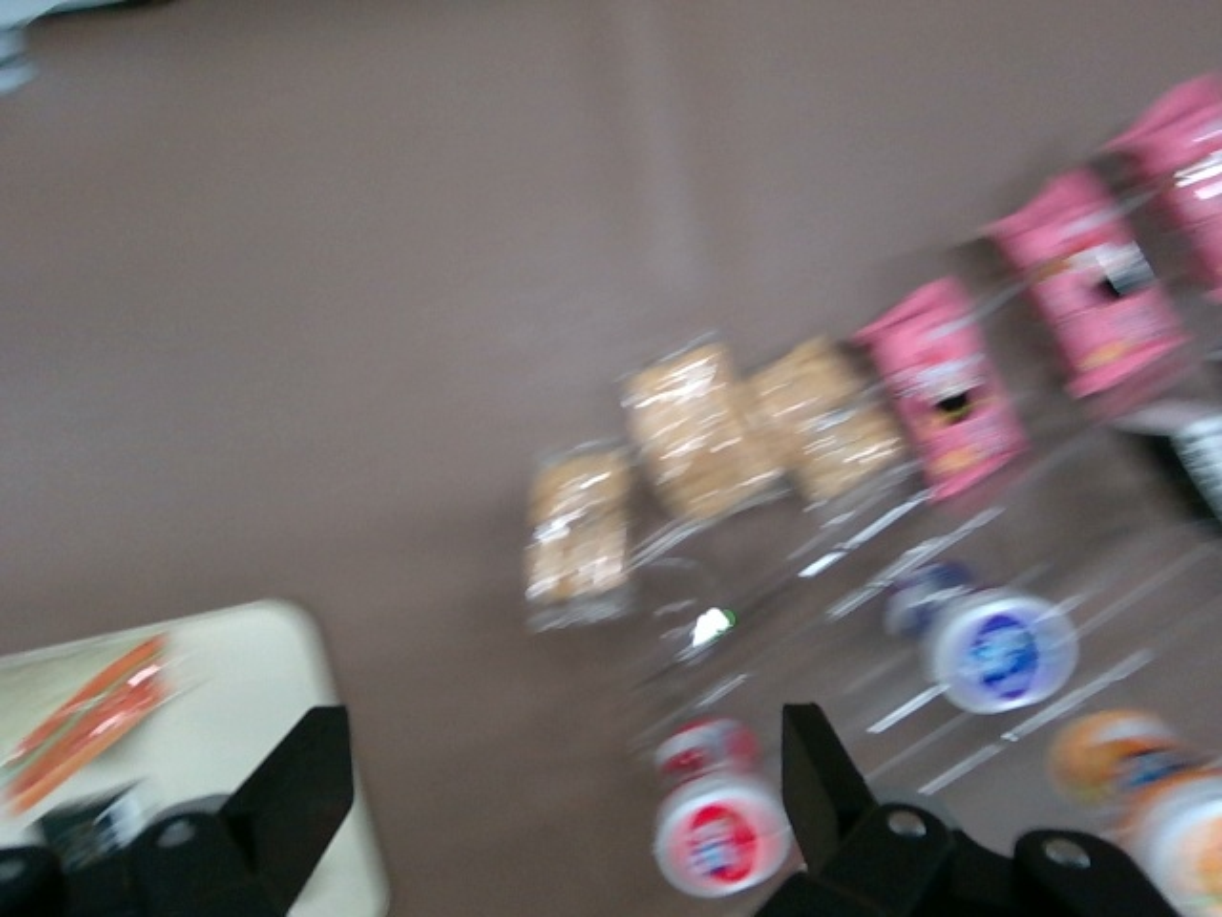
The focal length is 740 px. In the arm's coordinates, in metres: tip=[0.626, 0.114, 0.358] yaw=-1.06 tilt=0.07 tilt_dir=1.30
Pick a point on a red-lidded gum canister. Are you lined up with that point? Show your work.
Red-lidded gum canister: at (722, 835)
Where the gripper would land: (634, 497)
Gap right in the picture ≈ 0.046 m
Gap up in the picture ≈ -0.149 m
Picture right, in the arm's axes = (cos(yaw), sin(yaw)) = (cos(-1.06), sin(-1.06)) = (0.489, -0.872)
Picture up, in the arm's axes = (-sin(yaw), cos(yaw)) = (0.872, 0.489)
Move = gap right × picture right + gap up × picture up = 0.046 × (0.489, -0.872) + (-0.149) × (0.872, 0.489) = (-0.107, -0.113) m
New position = tip + move = (0.626, 0.114) + (-0.107, -0.113) = (0.519, 0.001) m
Length of the move = √((-0.107)² + (-0.113)²) = 0.156 m
Lined up (within 0.02 m)? 0.156 ≥ 0.02, so no
